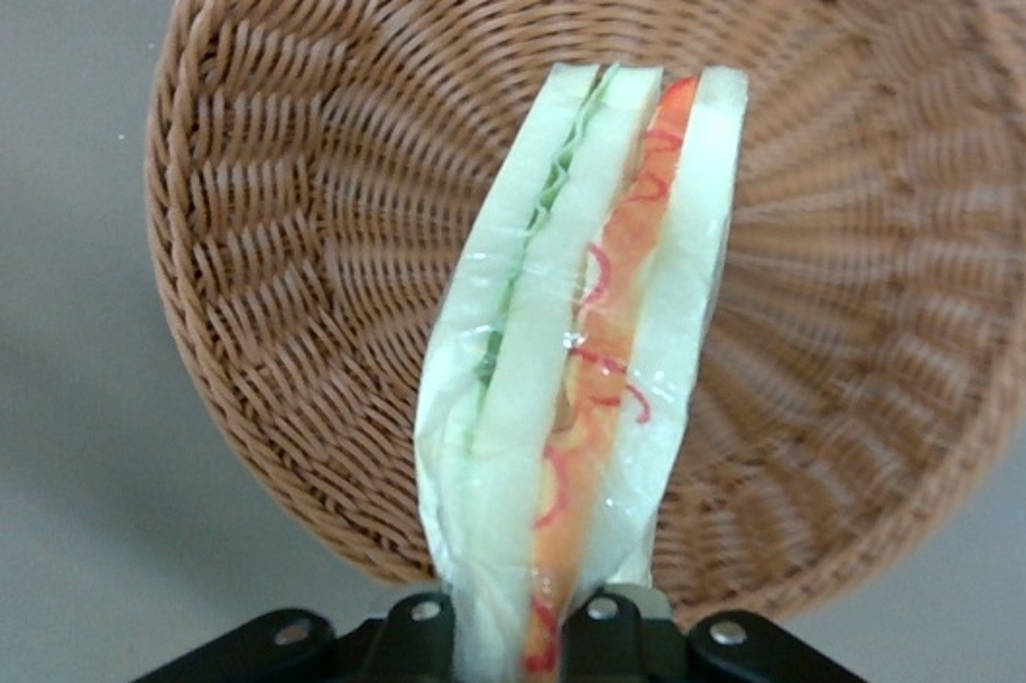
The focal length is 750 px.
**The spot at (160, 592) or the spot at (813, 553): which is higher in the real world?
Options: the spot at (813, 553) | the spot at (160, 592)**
the spot at (813, 553)

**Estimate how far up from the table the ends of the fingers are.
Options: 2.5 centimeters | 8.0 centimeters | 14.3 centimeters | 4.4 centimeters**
14.3 centimeters

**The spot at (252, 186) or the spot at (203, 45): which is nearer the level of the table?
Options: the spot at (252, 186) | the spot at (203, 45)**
the spot at (252, 186)

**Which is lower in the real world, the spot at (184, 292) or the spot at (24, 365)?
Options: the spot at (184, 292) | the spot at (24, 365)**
the spot at (24, 365)

